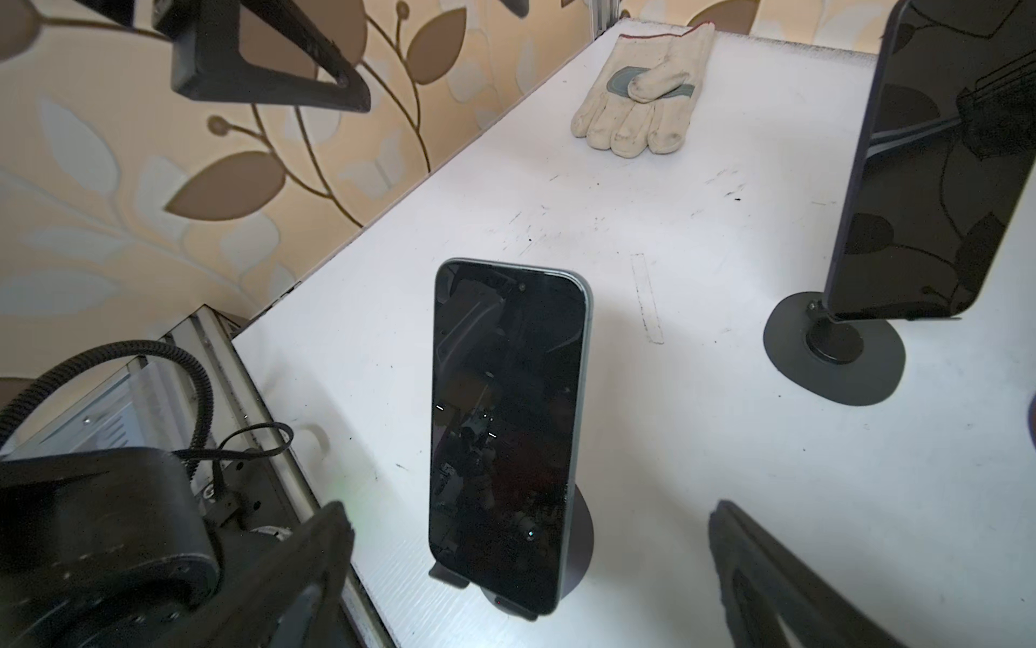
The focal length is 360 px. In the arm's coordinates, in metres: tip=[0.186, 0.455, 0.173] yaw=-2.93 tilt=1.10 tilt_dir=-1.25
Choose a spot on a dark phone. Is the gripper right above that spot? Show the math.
Dark phone: pixel (504, 427)
Going straight down, the gripper lands at: (565, 555)
Error right in the image ≈ -0.020 m
Error up in the image ≈ 0.042 m
Image right, in the arm's axes = (cos(yaw), sin(yaw)) = (cos(-2.93), sin(-2.93)) = (-0.978, -0.210)
Image up, in the arm's axes = (-sin(yaw), cos(yaw)) = (0.210, -0.978)
Move = error right × image right + error up × image up = -0.020 × (-0.978, -0.210) + 0.042 × (0.210, -0.978) = (0.028, -0.037) m
Goal = tip + move = (0.186, 0.455) + (0.028, -0.037) = (0.214, 0.418) m
Distance to move = √(0.028² + (-0.037)²) = 0.046 m
Lined up (within 0.02 m)? 0.046 ≥ 0.02, so no
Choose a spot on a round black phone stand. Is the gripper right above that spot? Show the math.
Round black phone stand: pixel (586, 538)
Going straight down, the gripper lands at: (565, 555)
Error right in the image ≈ 0.003 m
Error up in the image ≈ 0.015 m
Image right, in the arm's axes = (cos(yaw), sin(yaw)) = (cos(-2.93), sin(-2.93)) = (-0.978, -0.210)
Image up, in the arm's axes = (-sin(yaw), cos(yaw)) = (0.210, -0.978)
Move = error right × image right + error up × image up = 0.003 × (-0.978, -0.210) + 0.015 × (0.210, -0.978) = (0.000, -0.015) m
Goal = tip + move = (0.186, 0.455) + (0.000, -0.015) = (0.186, 0.440) m
Distance to move = √(0.000² + (-0.015)²) = 0.015 m
Lined up (within 0.02 m)? 0.015 < 0.02, so yes
